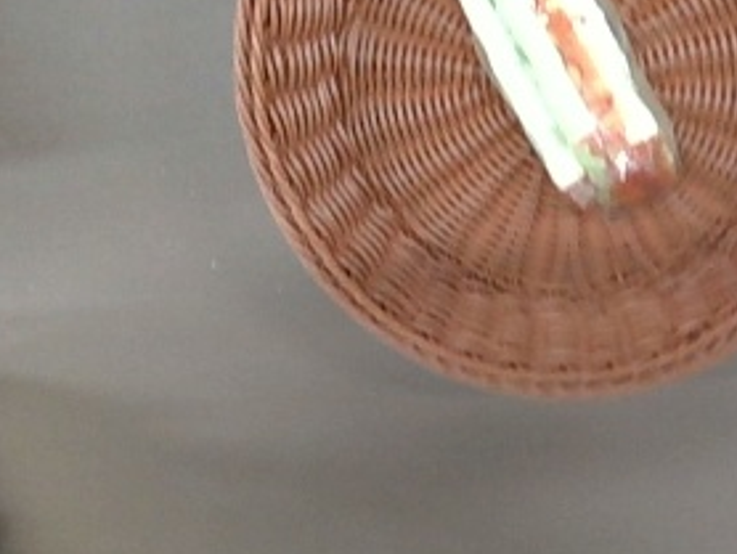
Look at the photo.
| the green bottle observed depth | Not in this picture |
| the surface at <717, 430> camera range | 539mm |
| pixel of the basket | <338, 157> |
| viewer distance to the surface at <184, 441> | 610mm |
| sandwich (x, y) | <560, 41> |
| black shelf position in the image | Not in this picture |
